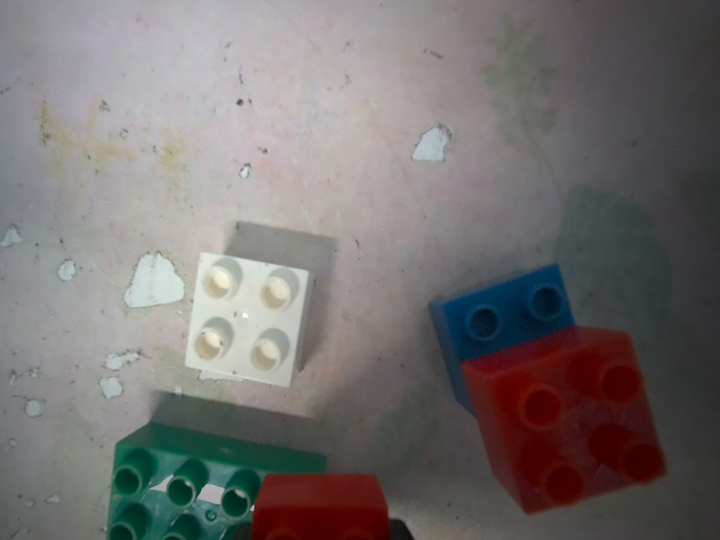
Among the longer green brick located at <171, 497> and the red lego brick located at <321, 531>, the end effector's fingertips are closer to the red lego brick.
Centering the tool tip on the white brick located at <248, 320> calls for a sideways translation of 0.7 inches to the left.
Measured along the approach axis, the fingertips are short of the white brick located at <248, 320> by 1.3 inches.
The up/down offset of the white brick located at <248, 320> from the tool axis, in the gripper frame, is 1.5 inches up.
